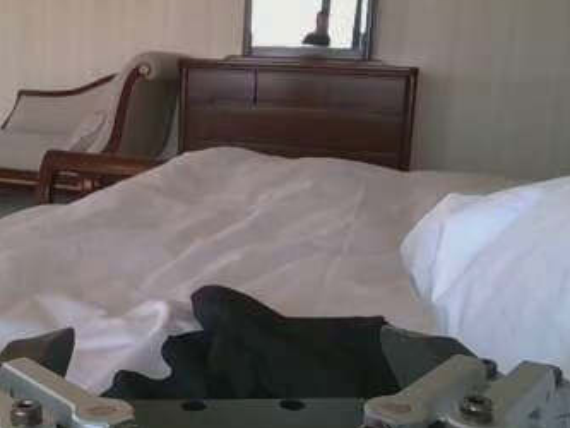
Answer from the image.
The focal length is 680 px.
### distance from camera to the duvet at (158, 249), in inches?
around 35.3in

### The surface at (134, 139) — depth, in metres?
around 3.193m

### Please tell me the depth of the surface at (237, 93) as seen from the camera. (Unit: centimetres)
around 319.7cm

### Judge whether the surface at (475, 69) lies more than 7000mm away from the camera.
nope

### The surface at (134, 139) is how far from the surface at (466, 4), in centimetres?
around 173.9cm

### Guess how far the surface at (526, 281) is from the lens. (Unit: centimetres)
around 47.0cm

